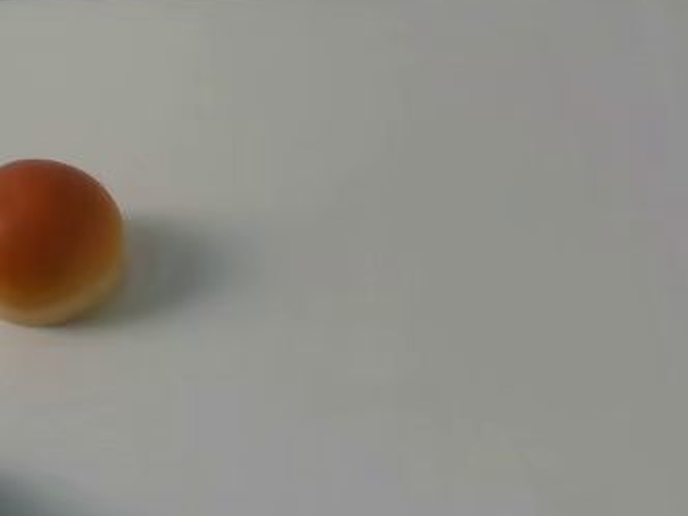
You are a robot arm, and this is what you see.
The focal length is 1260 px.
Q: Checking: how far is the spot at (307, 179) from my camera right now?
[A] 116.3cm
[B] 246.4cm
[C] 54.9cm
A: C
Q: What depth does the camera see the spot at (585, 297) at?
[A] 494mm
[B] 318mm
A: A
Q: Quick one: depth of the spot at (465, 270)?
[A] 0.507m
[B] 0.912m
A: A
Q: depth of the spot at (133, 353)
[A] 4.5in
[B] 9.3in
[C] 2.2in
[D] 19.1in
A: D
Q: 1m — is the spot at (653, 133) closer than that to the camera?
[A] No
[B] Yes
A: B
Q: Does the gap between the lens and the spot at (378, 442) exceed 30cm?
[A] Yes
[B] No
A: A
